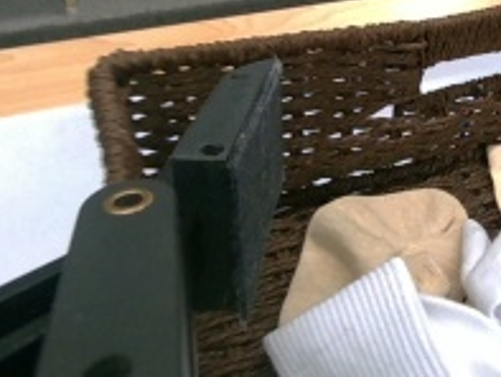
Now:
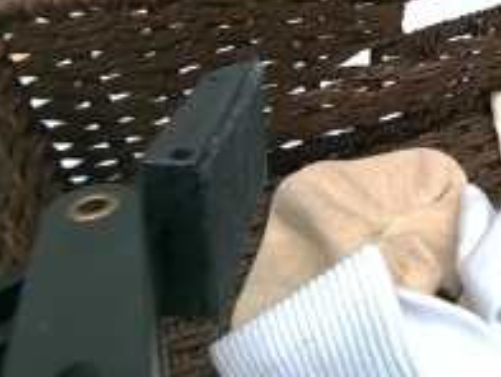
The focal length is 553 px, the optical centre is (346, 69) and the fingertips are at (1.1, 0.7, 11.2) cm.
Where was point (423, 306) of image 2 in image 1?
[438, 305]
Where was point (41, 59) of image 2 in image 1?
[152, 101]
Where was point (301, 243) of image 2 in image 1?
[332, 261]
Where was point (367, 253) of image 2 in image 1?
[394, 262]
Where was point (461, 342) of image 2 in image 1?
[467, 333]
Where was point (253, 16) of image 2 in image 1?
[309, 75]
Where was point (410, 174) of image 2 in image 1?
[421, 209]
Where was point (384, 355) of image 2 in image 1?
[410, 337]
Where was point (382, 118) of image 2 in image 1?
[397, 163]
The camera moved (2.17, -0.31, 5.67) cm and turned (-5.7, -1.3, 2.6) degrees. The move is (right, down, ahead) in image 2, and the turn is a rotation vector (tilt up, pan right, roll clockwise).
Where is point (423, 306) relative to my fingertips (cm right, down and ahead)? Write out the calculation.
Match in image 1: (438, 305)
Lens distortion: small
Without the rotation = (438, 305) rotated by (5.7, 1.3, -2.6) degrees = (456, 239)
Disparity in y = 239 - 306 = -67 px
Pixels from centre = 239 - 69 = 170 px
Depth = (focal length * move down - pixels from centre * move ahead) / disparity = (553 * (-0.31) - 170 * 5.67) / (-67) = (-171.43 - 963.9) / (-67) = -1135.33 / (-67) = 16.9 cm
Right of the camera = (x - centre x) * depth / focal length = (423 - 346) * 16.9 / 553 = 2.4 cm
Down from the camera = (y - centre y) * depth / focal length = (306 - 69) * 16.9 / 553 = 7.2 cm
Offset = (right, down, depth) - fingertips = (2.4, 7.2, 16.9) - (1.1, 0.7, 11.2) = (1.3, 6.5, 5.7) cm
Would closing now pinch that exact spot? no
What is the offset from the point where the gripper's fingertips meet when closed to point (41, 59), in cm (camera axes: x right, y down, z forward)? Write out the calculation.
Match in image 1: (152, 101)
Lens distortion: small
Without the rotation = (152, 101) rotated by (5.7, 1.3, -2.6) degrees = (167, 54)
Disparity in x = 167 - 41 = 126 px
Pixels from centre = 167 - 346 = -179 px
Depth = (focal length * move right - pixels from centre * move ahead) / disparity = (553 * 2.17 - (-179) * 5.67) / 126 = (1200.01 - (-1014.93)) / 126 = 2214.94 / 126 = 17.6 cm
Right of the camera = (x - centre x) * depth / focal length = (41 - 346) * 17.6 / 553 = -9.7 cm
Down from the camera = (y - centre y) * depth / focal length = (59 - 69) * 17.6 / 553 = -0.3 cm
Offset = (right, down, depth) - fingertips = (-9.7, -0.3, 17.6) - (1.1, 0.7, 11.2) = (-10.8, -1.0, 6.4) cm
Would closing now pinch that exact spot? no
